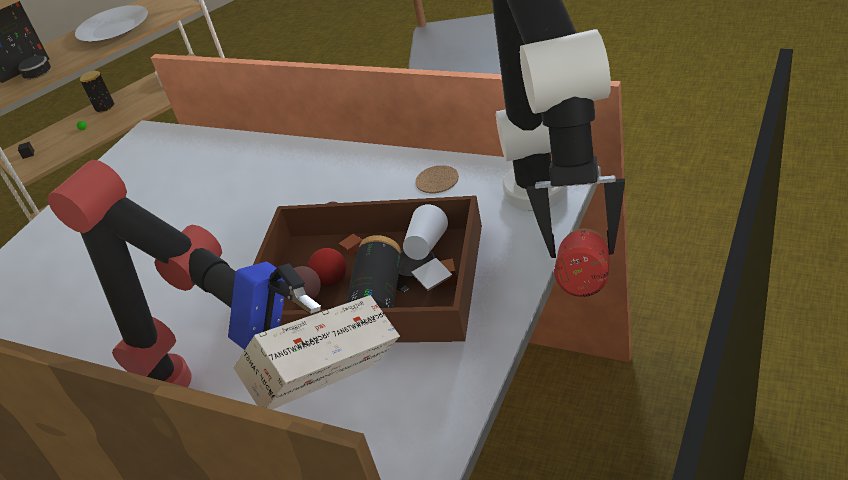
Judging by eye, the cup seen at column 424, row 231 is 1.54 metres from the camera.
The distance between the camera and point column 392, row 257 comes out to 1.51 metres.
Of point column 733, row 319 and the block seen at column 350, row 244, the lower depth value goes to point column 733, row 319.
The 3D distance between the coaster seen at column 437, row 179 and the jar seen at column 376, row 271 comes to 0.38 metres.
The distance between the lens and the jar seen at column 376, row 271 is 1.48 metres.
Of the coaster seen at column 437, row 179 and point column 292, row 315, the one nearer the lens is point column 292, row 315.
Along the camera's viewing axis, point column 779, row 446 is 2.01 metres out.
Measured from the camera, point column 341, row 287 is 1.60 metres away.
